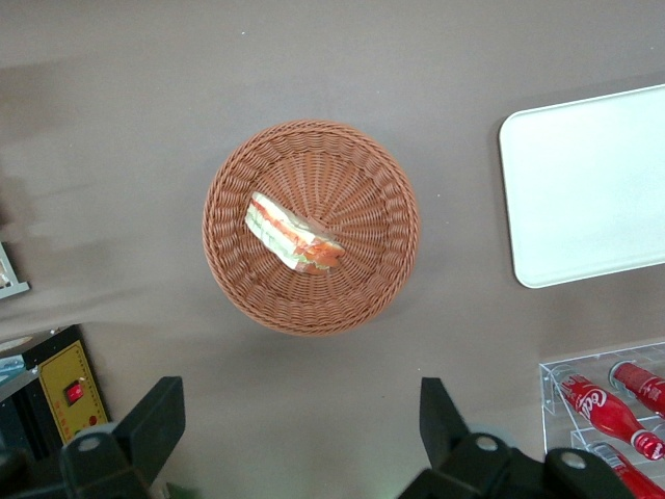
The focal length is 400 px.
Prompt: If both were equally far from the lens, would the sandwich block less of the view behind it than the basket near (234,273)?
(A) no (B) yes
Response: B

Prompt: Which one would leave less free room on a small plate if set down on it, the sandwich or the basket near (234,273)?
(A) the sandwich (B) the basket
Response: B

